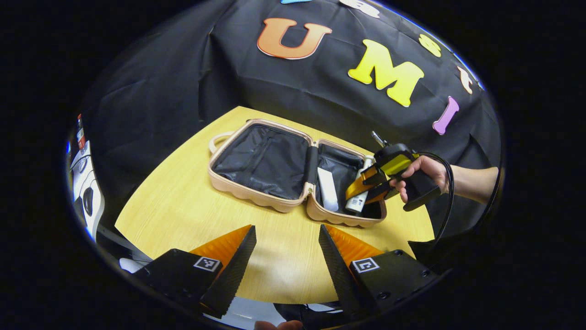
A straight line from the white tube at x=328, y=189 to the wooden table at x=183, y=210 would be 33.6cm long.
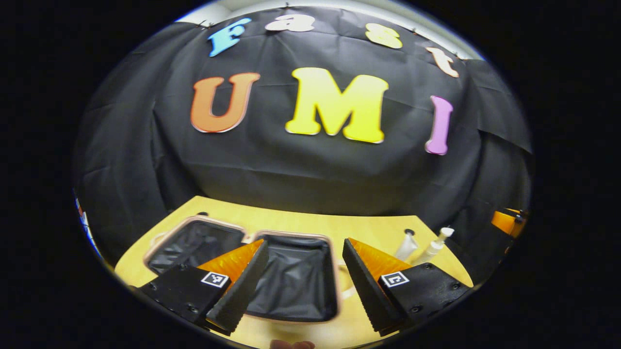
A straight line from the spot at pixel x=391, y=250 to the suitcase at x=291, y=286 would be 33.5cm long.
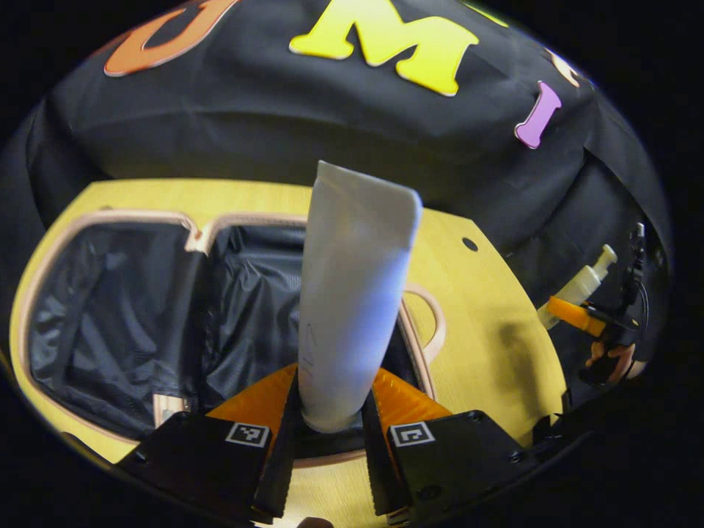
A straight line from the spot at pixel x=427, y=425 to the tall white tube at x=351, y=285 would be 6.8cm long.
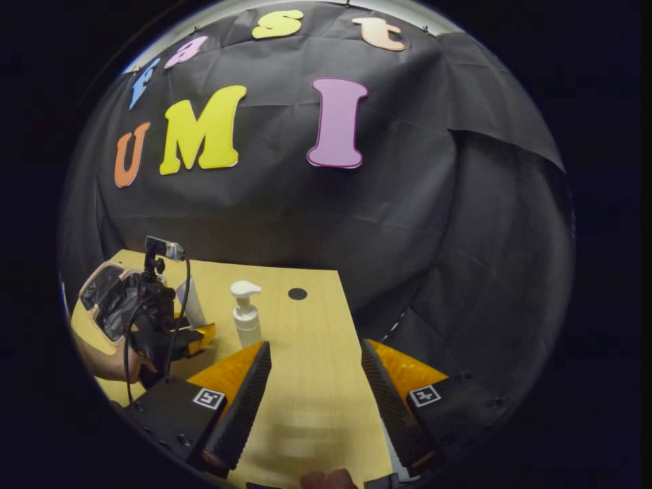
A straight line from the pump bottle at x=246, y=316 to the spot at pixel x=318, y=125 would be 62.0cm long.
